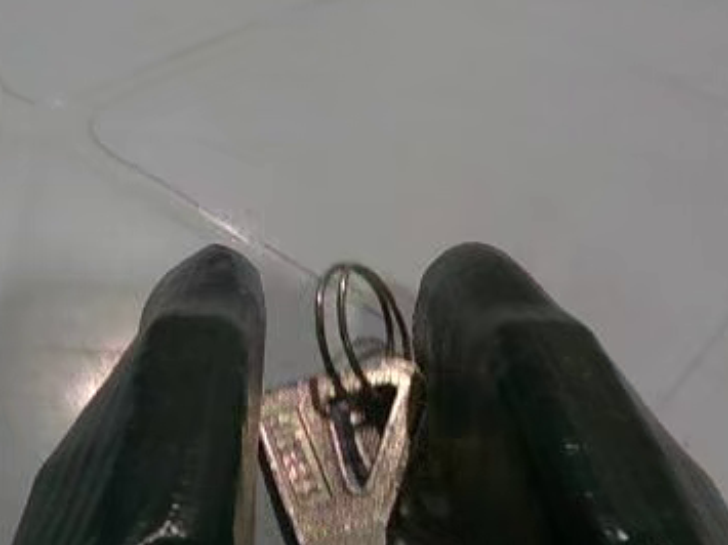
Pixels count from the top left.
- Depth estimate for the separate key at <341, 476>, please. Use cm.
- 9.8 cm.
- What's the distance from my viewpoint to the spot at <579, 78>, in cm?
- 18.8 cm.
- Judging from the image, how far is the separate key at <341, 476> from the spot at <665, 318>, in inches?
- 2.6 in.
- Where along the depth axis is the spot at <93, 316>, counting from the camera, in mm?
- 112 mm.
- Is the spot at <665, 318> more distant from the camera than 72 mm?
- Yes.
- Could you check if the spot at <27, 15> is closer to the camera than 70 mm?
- No.
